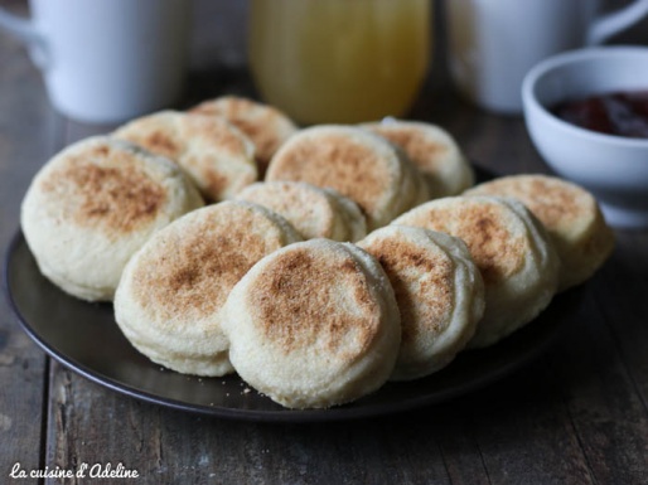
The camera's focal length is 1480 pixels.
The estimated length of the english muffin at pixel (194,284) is 8.0 cm.
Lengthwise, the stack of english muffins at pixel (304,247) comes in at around 25.6 cm.
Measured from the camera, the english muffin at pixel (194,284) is 63.6 cm away.
